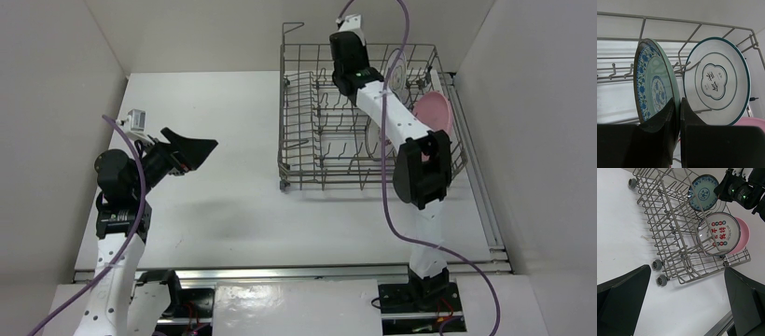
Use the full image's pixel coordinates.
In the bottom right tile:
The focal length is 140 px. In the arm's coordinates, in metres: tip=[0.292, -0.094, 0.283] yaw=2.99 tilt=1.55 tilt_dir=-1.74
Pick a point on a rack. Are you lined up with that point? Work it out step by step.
Rack: pixel (671, 227)
Where the gripper would land if lowered vertically: (605, 314)
Error right in the image ≈ 0.111 m
Error up in the image ≈ 0.343 m
Image right, in the arm's axes = (cos(yaw), sin(yaw)) = (cos(2.99), sin(2.99)) = (-0.989, 0.151)
Image up, in the arm's axes = (-sin(yaw), cos(yaw)) = (-0.151, -0.989)
Move = error right × image right + error up × image up = 0.111 × (-0.989, 0.151) + 0.343 × (-0.151, -0.989) = (-0.162, -0.322) m
New position = tip + move = (0.292, -0.094) + (-0.162, -0.322) = (0.130, -0.416) m
Length of the move = √((-0.162)² + (-0.322)²) = 0.360 m
Lined up (within 0.02 m)? 0.360 ≥ 0.02, so no
